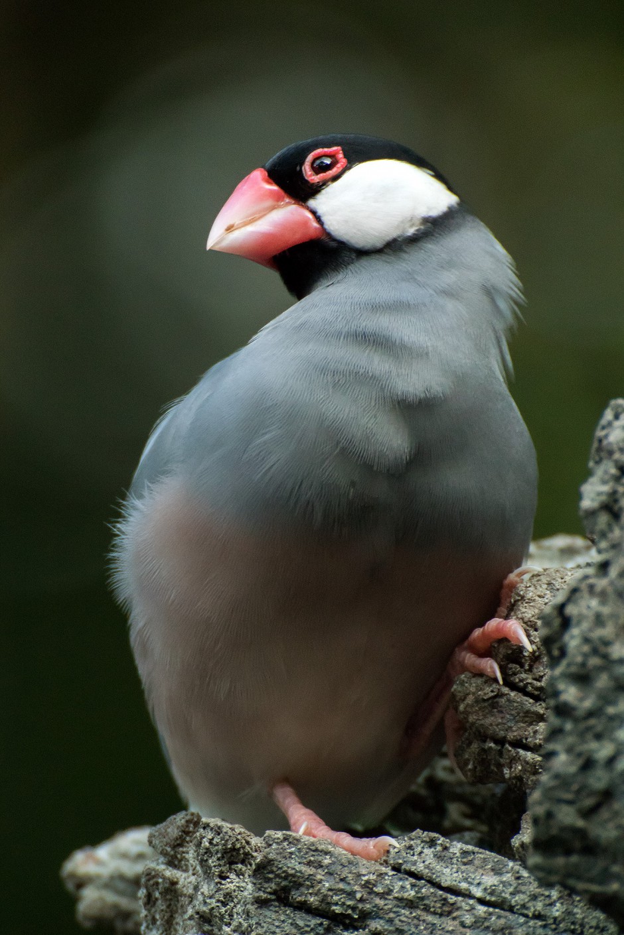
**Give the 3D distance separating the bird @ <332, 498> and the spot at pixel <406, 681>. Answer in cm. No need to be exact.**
3 centimeters

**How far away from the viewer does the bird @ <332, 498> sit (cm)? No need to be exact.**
20 centimeters

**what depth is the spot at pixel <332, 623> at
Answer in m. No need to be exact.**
0.20 meters

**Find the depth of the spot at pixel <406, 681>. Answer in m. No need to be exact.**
0.21 meters

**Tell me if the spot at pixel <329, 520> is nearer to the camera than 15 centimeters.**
nope

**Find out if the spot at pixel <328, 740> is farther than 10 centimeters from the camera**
yep

